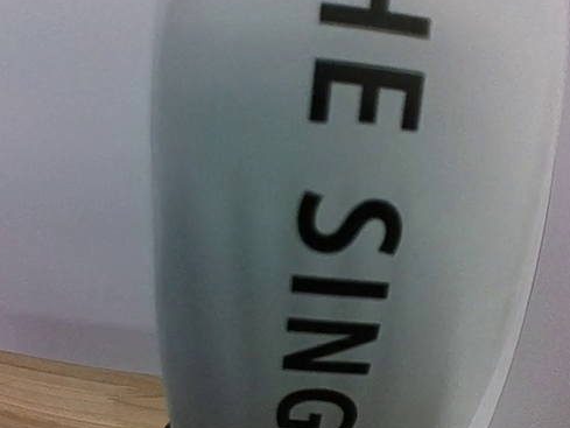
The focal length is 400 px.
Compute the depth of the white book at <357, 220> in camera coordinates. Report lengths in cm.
4.8 cm

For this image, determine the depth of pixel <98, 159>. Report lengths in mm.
386 mm

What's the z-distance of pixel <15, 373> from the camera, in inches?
9.7 in

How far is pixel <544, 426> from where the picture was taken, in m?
0.363 m

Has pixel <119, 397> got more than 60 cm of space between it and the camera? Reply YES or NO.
NO

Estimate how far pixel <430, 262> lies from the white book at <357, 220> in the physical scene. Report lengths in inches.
0.5 in

